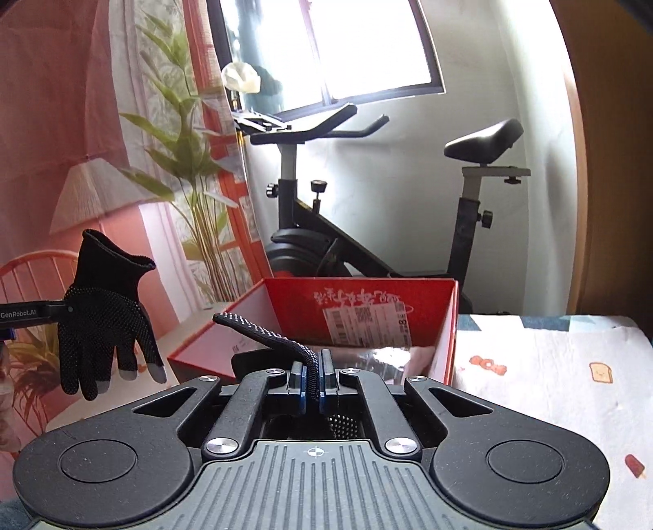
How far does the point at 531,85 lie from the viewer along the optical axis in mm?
532

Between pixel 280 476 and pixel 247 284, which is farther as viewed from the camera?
pixel 247 284

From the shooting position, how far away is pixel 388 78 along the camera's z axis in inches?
40.36

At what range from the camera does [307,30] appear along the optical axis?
1.01 metres

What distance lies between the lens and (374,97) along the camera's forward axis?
106.5cm

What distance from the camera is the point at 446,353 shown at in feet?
0.84

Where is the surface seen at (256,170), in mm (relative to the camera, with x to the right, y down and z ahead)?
(-242, -499, 1246)

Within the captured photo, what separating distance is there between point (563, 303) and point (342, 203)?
2.969 ft

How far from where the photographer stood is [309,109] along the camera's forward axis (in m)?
1.20

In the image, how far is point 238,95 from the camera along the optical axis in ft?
4.12

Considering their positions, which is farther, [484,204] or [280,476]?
[484,204]

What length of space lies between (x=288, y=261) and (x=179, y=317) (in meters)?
0.47

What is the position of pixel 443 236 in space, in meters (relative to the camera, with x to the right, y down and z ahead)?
(0.500, -0.185, 1.071)

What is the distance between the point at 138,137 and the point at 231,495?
2.431ft

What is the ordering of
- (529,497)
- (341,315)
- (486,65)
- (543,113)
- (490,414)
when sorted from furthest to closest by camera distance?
(486,65)
(543,113)
(341,315)
(490,414)
(529,497)

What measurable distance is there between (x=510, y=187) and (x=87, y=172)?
124.6 centimetres

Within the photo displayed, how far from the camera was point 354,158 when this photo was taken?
1108mm

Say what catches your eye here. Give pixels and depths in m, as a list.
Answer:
- red box (359, 281): 0.421 m
